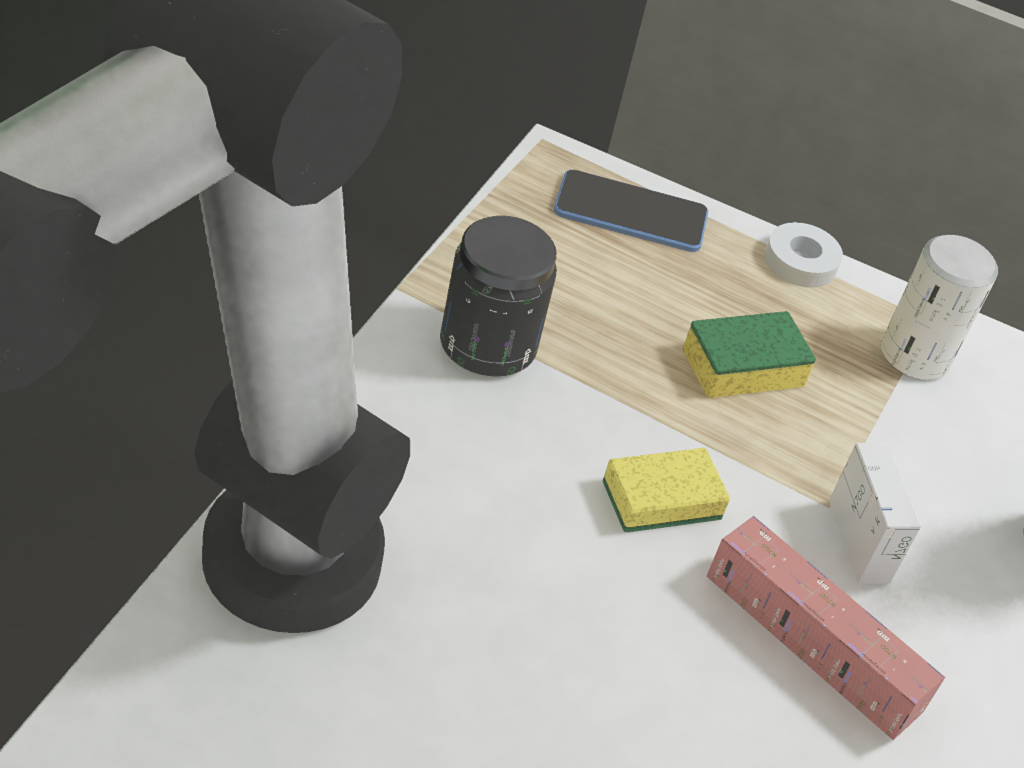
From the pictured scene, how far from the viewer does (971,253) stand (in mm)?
1397

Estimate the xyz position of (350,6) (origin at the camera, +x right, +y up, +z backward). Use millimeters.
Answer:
(-78, 183, -786)

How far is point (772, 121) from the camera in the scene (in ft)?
6.305

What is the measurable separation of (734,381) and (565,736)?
0.385 m

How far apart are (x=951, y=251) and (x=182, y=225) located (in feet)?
4.234

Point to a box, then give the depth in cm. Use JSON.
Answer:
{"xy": [824, 627], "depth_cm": 118.2}

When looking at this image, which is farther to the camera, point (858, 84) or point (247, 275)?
point (858, 84)

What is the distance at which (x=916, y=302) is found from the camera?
4.616 ft

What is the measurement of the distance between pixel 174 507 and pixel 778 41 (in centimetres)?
91.5

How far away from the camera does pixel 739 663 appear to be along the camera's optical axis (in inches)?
47.47

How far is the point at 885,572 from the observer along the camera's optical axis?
1.270 meters

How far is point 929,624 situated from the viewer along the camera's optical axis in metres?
1.262

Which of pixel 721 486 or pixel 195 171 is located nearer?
pixel 195 171

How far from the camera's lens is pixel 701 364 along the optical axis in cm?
139.7

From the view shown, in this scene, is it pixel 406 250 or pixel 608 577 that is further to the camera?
pixel 406 250

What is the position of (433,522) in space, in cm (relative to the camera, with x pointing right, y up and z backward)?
(-6.1, -10.7, -125.1)

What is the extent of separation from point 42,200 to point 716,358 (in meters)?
0.754

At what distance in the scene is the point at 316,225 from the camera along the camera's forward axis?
87.0 cm
